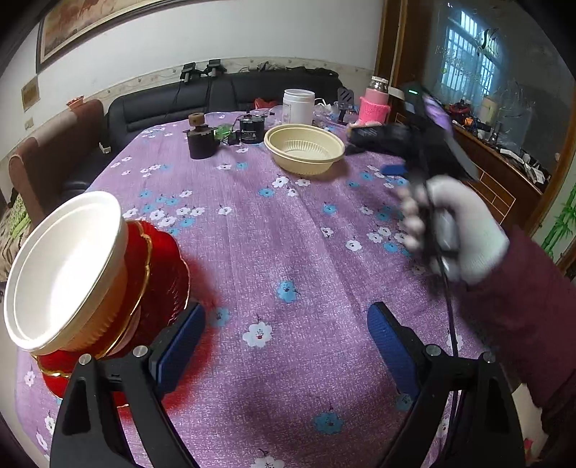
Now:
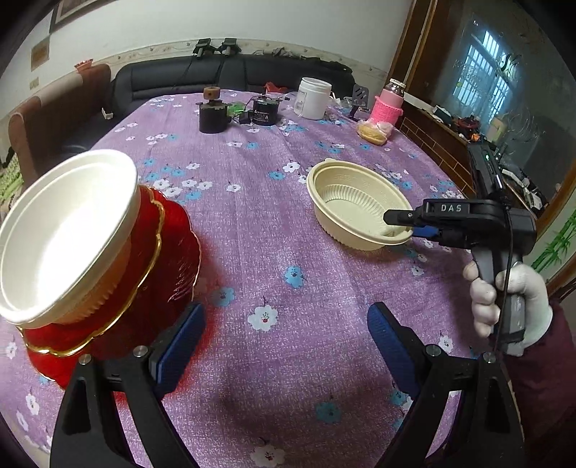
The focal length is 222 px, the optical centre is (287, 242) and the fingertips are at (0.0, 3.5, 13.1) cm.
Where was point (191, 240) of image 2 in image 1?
[181, 267]
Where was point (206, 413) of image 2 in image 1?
[207, 427]
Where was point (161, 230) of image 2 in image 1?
[150, 261]
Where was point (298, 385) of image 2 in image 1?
[296, 397]
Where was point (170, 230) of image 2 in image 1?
[159, 261]
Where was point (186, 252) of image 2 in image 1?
[177, 279]
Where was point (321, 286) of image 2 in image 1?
[315, 298]
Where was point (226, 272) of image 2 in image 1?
[221, 293]
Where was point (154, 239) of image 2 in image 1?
[144, 270]
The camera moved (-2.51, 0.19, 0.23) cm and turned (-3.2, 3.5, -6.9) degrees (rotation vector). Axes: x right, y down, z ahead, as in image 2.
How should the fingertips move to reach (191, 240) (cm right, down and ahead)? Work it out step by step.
In image 1: (181, 267)
Lens distortion: too large to triangulate
Depth by eye ≈ 16.0 cm
Right of the camera ≈ -7.4 cm
Down from the camera ≈ -0.2 cm
Offset = (right, down, depth) - fingertips = (-7.4, -0.2, 16.0) - (0.0, 3.5, 13.1) = (-7.4, -3.7, 2.9) cm
Between the fingers? no
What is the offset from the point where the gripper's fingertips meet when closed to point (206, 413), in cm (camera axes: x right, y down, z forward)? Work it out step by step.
In image 1: (207, 427)
Lens distortion: too large to triangulate
Depth by eye ≈ 11.5 cm
Right of the camera ≈ -5.7 cm
Down from the camera ≈ 12.2 cm
Offset = (right, down, depth) - fingertips = (-5.7, 12.2, 11.5) - (0.0, 3.5, 13.1) = (-5.7, 8.7, -1.6) cm
Between the fingers? no
